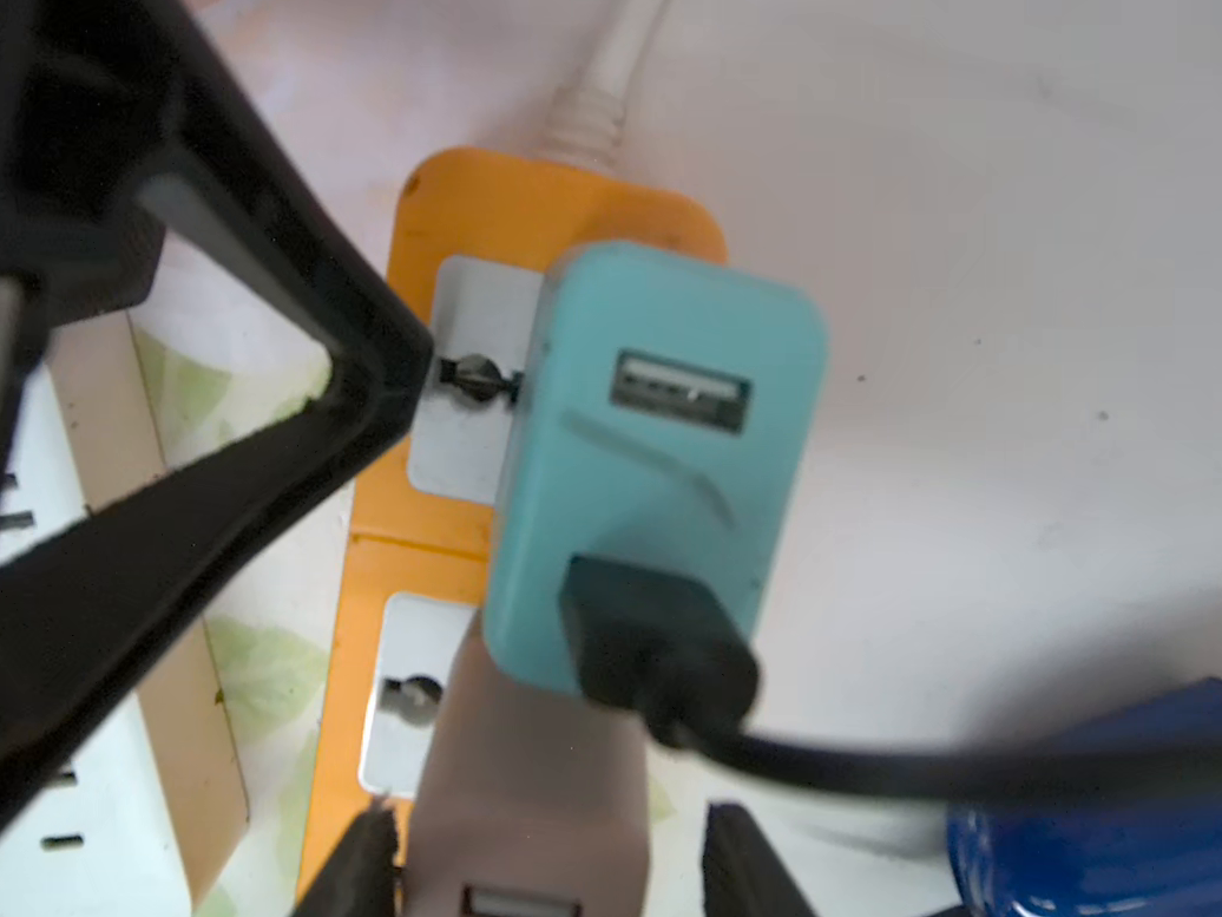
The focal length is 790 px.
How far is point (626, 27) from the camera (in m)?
0.141
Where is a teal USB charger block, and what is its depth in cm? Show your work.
Position in the image: (669, 397)
Opposite edges: (510, 447), (784, 512)
Apparent size = √((784 − 510)² + (512 − 447)²) = 282 px
Actual size ≈ 3.3 cm
Distance from the camera = focal length × actual size ÷ apparent size = 790 × 3.3 ÷ 282 = 9.2 cm
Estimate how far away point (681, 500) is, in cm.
9.1
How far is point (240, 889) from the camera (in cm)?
18.0
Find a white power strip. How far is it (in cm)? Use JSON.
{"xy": [79, 873], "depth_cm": 15.6}
